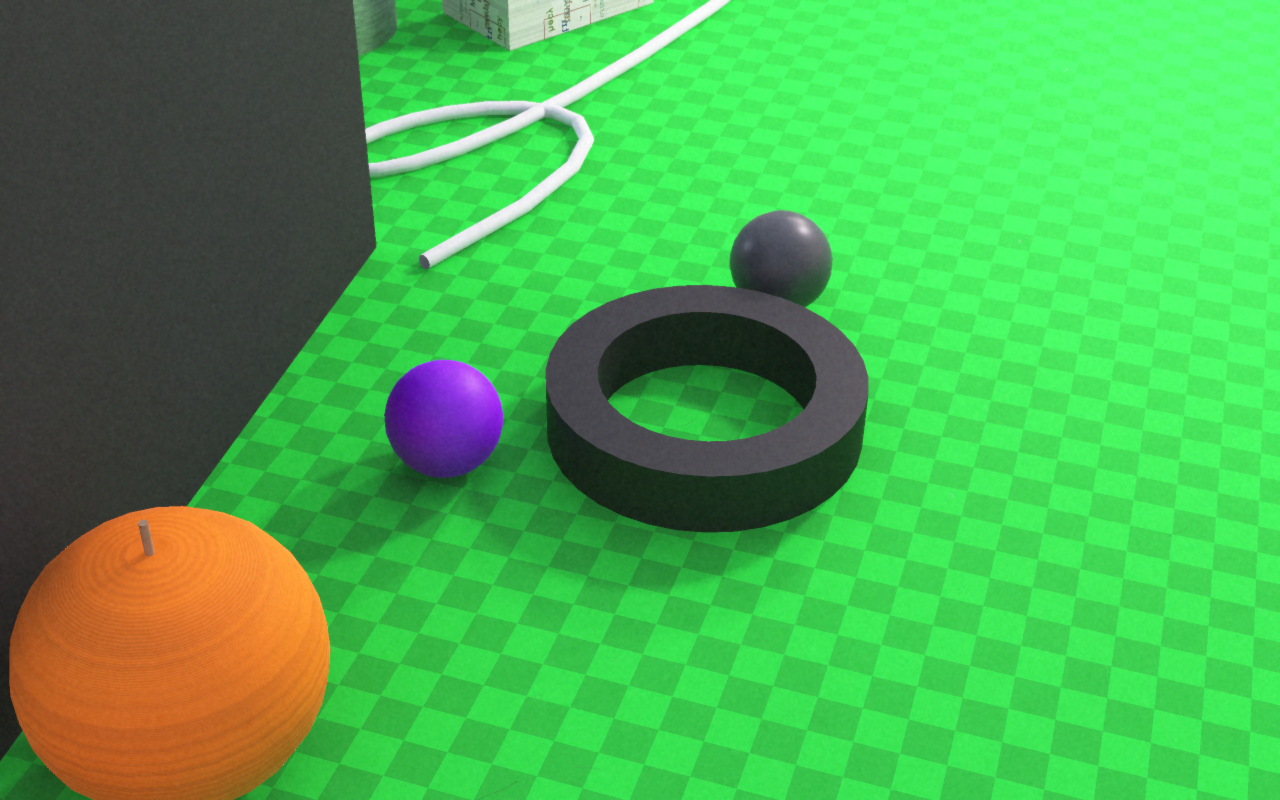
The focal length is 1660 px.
closer one (point (628,228), point (803,415)): point (803,415)
nearer item, point (98,619) vs the ball near (782,257): point (98,619)
point (1129,269) range from camera: 68 centimetres
depth reading for point (1263,414): 60 centimetres
